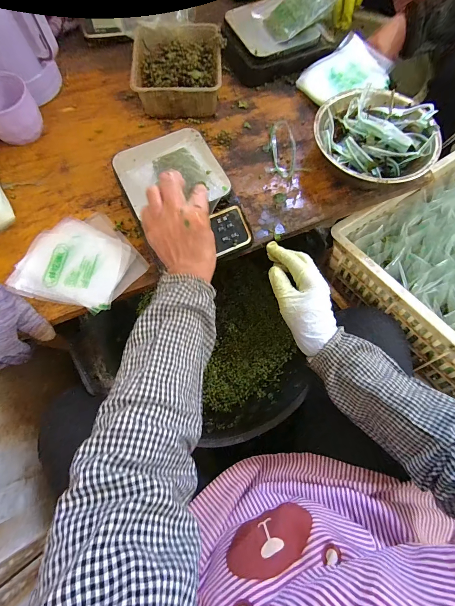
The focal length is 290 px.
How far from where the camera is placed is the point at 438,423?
1.002ft

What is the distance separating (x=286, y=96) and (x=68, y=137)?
41.6 centimetres

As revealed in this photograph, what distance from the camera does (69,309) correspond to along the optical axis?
1.394ft

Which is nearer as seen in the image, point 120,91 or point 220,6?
point 120,91

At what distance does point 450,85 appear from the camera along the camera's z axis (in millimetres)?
657

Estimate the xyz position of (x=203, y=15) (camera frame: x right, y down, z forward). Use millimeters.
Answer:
(-53, -620, 633)

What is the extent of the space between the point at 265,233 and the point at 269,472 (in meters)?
0.350

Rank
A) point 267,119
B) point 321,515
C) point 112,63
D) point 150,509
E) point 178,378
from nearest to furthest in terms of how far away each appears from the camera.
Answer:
point 150,509 < point 178,378 < point 321,515 < point 267,119 < point 112,63

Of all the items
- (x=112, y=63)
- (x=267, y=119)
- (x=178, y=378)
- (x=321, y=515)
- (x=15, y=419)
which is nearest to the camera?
(x=178, y=378)

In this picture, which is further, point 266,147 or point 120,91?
point 120,91

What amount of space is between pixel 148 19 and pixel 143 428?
0.683 meters

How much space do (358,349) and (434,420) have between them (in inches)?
3.96

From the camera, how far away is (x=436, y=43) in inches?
24.87

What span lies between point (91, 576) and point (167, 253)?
0.866 feet

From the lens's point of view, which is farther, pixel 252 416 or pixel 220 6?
pixel 220 6

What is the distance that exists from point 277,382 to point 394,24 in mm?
785

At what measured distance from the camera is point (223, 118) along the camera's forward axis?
0.549 m

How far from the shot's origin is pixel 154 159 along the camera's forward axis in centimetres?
44.3

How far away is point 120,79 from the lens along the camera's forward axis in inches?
23.10

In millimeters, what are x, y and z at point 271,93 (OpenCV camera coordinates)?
(86, -404, 567)

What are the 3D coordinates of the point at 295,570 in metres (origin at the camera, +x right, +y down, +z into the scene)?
(0.068, 0.270, 0.295)

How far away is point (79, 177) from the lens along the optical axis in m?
0.503

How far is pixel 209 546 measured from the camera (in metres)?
0.352
